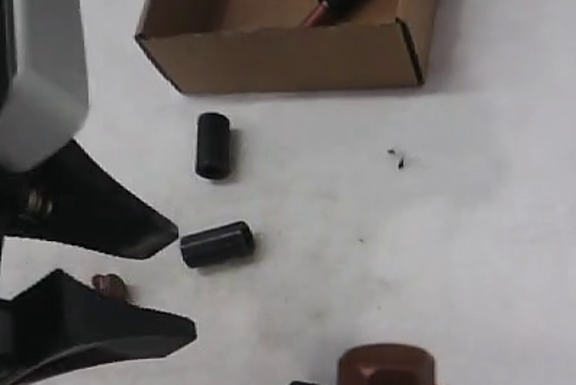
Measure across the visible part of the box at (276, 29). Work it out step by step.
Actual span ≈ 15.8 cm
Opposite edges: (137, 29), (433, 29)
Span in pixels = 433 - 137 = 296 px
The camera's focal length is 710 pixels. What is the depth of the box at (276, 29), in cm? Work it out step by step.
Depth = focal length * actual span / span in pixels = 710 * 15.8 / 296 = 37.9 cm
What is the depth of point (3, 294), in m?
0.402
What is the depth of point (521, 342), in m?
0.320
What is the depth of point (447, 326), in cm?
33.1
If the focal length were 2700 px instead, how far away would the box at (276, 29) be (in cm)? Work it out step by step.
Depth = focal length * actual span / span in pixels = 2700 * 15.8 / 296 = 144.1 cm
